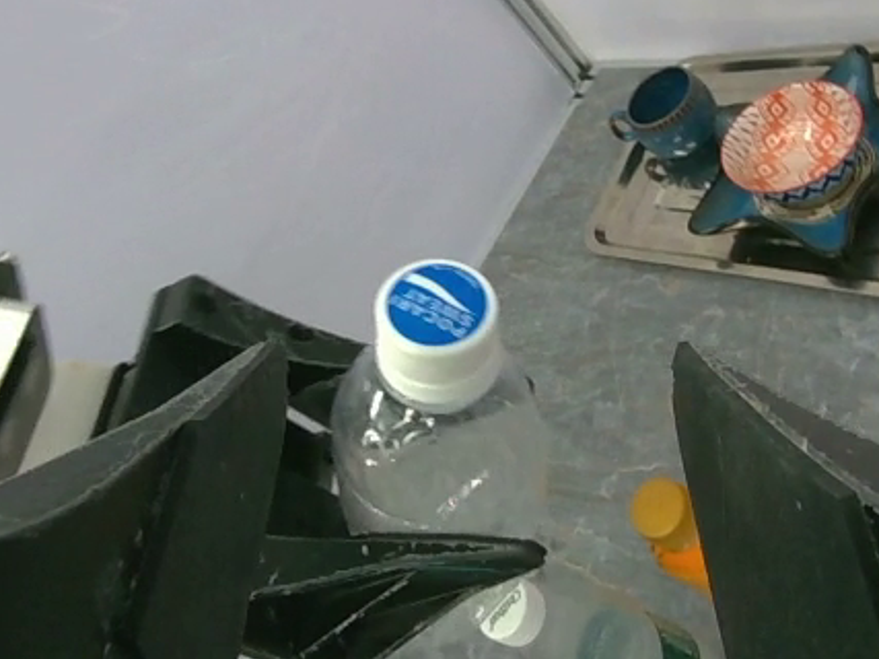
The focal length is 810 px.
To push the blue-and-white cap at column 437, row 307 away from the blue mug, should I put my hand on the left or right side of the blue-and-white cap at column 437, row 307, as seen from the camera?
right
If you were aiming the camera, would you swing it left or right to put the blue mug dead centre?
right
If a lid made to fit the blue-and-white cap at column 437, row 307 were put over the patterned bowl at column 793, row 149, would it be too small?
yes
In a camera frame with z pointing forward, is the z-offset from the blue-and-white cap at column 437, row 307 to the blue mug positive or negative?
positive
